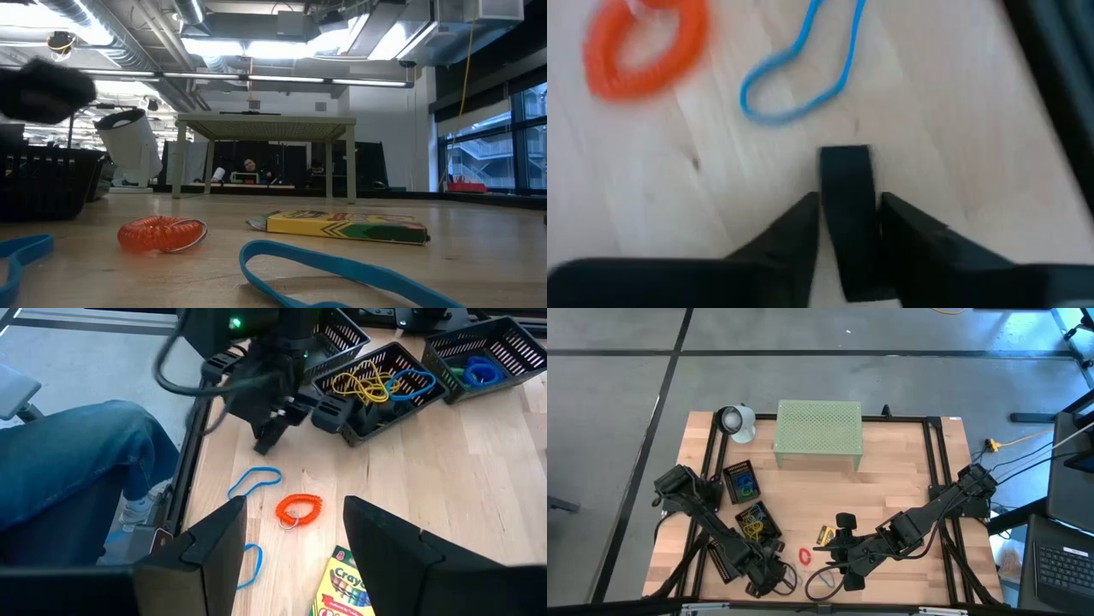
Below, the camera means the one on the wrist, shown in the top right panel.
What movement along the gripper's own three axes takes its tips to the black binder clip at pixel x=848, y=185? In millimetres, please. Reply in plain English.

1 millimeter to the left, 11 millimeters up and 6 millimeters back to reach the black binder clip at pixel x=848, y=185.

